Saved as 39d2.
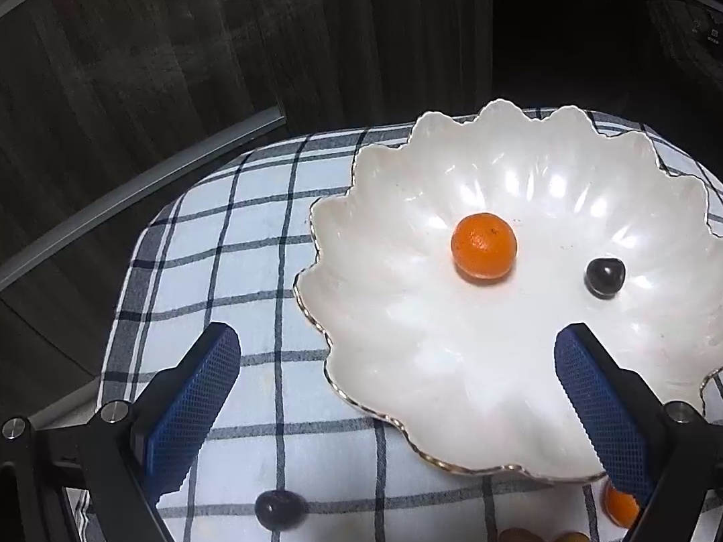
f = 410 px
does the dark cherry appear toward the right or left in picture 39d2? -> right
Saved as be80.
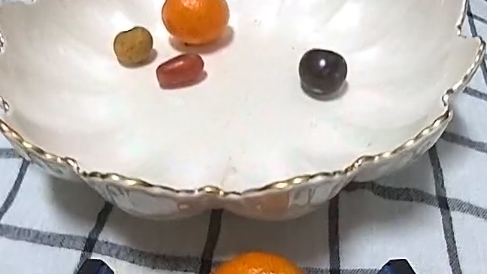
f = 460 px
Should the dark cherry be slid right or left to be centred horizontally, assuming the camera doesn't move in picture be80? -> left
